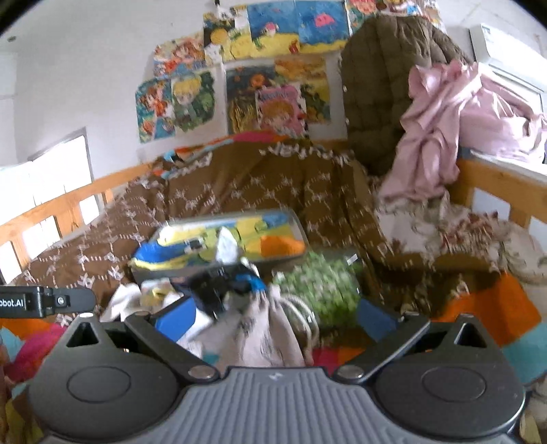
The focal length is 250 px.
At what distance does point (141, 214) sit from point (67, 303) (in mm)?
604

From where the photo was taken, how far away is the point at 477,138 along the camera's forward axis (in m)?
0.41

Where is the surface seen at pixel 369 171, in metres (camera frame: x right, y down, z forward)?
(0.337, -0.239, 0.862)

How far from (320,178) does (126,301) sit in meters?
0.58

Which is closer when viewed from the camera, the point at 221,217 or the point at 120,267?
the point at 120,267

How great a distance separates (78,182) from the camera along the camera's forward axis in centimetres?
141.8

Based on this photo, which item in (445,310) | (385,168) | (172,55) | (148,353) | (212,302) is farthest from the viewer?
(172,55)

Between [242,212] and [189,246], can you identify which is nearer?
[189,246]

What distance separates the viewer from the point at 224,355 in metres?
0.26

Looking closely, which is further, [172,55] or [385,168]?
[172,55]

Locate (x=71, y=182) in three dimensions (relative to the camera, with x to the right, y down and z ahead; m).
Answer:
(-1.563, -0.417, 1.422)

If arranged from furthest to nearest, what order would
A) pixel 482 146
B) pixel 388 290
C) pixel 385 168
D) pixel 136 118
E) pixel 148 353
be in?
pixel 136 118
pixel 385 168
pixel 482 146
pixel 388 290
pixel 148 353

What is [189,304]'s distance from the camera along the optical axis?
0.12 meters

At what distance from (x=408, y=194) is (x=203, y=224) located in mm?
531

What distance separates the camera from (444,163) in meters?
0.46

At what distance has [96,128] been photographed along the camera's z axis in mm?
1251

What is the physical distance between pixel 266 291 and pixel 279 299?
19 mm

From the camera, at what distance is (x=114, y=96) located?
3.821 feet

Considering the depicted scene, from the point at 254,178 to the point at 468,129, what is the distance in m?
0.63

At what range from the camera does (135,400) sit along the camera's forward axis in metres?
0.04

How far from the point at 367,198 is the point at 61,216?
0.94m

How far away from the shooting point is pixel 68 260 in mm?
403

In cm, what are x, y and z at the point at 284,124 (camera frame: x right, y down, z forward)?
(4.0, -56.8, 118.8)
